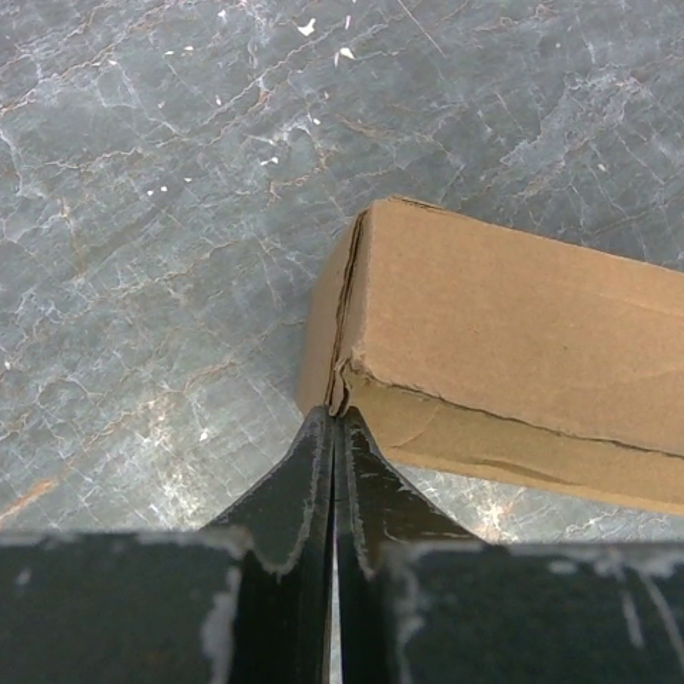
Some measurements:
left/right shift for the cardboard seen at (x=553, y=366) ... right by 50 millimeters
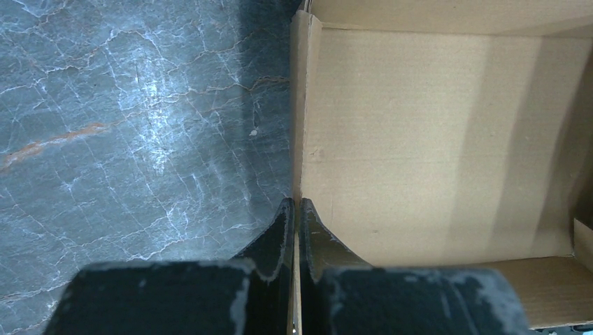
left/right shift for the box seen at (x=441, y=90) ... right by 94 millimeters
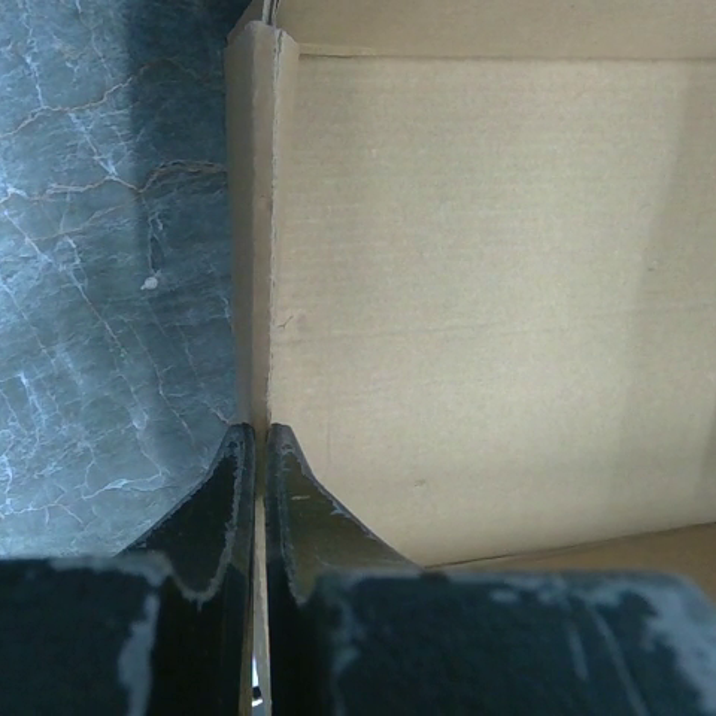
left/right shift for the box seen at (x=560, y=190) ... right by 91 millimeters
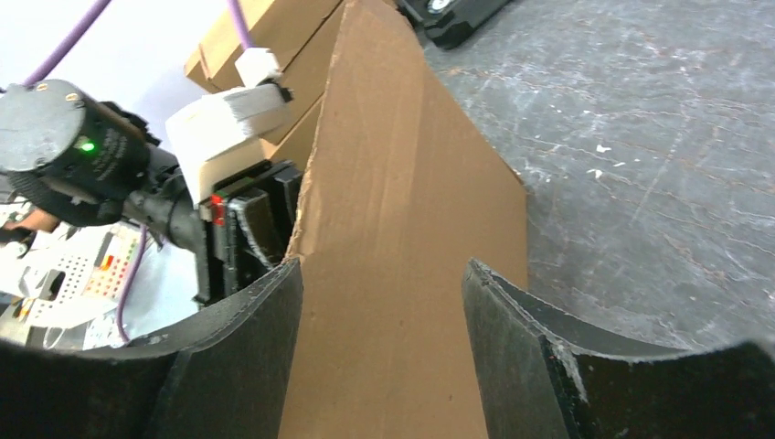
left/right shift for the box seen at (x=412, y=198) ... right by 16 millimeters
